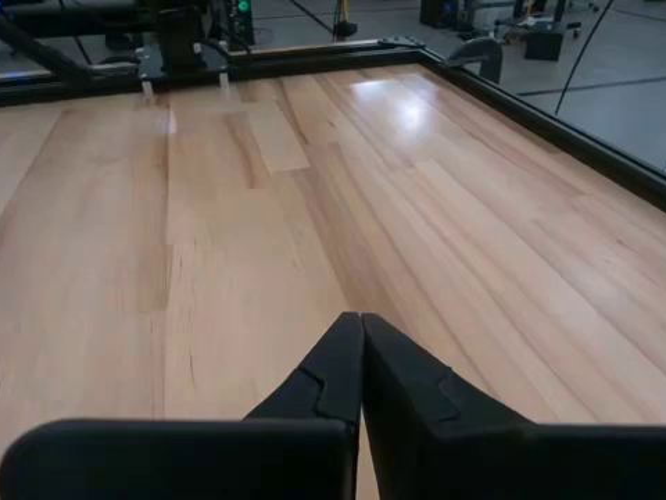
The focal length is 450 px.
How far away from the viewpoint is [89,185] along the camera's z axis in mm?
425

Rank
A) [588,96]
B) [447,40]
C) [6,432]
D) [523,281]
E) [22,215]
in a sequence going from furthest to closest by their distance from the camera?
[447,40] → [588,96] → [22,215] → [523,281] → [6,432]

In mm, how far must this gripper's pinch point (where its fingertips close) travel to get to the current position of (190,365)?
176

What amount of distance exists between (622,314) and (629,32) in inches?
223.72

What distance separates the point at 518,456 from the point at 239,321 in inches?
9.96

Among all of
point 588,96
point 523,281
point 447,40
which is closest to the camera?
point 523,281

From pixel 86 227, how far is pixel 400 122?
1.166 feet

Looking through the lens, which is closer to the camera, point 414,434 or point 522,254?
point 414,434

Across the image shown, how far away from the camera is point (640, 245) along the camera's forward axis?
34.1 centimetres

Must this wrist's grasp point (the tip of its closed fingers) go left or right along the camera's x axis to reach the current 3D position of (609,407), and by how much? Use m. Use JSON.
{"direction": "right", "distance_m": 0.132}

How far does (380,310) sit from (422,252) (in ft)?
0.230

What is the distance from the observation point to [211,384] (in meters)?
0.244

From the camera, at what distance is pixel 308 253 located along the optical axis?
336 millimetres

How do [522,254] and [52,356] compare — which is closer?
[52,356]

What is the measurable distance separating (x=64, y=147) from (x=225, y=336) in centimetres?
36.8

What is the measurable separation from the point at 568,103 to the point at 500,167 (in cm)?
318.6

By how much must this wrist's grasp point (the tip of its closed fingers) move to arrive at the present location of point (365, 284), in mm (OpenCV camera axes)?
(13, 4, 199)

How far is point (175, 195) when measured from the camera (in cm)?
40.8

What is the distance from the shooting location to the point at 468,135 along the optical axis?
50.4cm

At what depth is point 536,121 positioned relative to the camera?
507 mm

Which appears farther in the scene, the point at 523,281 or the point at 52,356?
the point at 523,281

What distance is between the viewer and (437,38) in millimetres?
4340

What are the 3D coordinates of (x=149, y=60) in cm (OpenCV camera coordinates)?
(-29.0, -29.9, 70.2)

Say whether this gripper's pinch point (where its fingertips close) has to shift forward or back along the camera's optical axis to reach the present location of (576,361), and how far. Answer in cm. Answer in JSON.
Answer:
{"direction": "forward", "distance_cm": 14.4}

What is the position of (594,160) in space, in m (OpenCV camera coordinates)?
(0.255, -0.087, 0.440)

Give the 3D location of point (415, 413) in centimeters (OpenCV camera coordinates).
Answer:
(1.2, 2.4, 6.6)

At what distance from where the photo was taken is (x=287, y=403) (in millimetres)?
63
